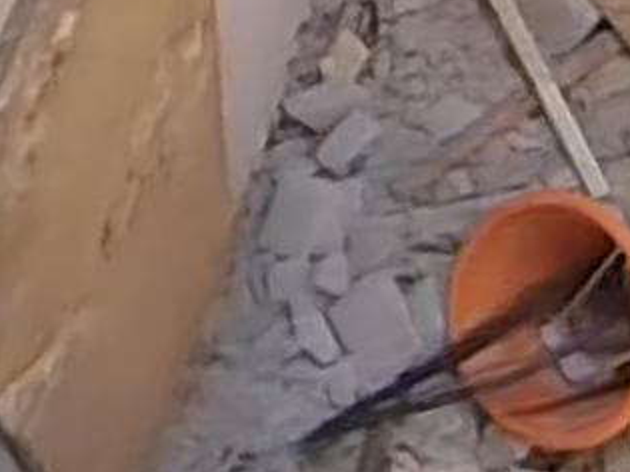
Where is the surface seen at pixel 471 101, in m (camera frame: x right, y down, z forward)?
(0.182, -0.159, 1.849)

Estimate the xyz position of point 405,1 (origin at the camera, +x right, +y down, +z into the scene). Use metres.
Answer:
(0.109, -0.286, 1.908)

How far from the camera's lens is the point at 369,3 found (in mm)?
1913

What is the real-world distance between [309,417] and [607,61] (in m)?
0.543

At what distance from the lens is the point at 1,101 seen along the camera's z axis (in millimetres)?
802

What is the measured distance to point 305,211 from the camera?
1.831m

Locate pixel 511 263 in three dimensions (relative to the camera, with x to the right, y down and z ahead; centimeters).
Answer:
(20.3, 2.8, 164.5)

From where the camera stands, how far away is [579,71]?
1.834 metres

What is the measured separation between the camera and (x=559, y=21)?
1.844m

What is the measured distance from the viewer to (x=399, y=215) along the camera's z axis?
1.763 meters

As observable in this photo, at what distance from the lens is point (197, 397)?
67.17 inches

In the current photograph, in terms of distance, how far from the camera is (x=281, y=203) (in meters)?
1.847

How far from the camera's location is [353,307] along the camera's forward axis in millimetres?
1753

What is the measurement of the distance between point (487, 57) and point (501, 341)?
0.372 m

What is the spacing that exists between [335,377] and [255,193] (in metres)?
0.257
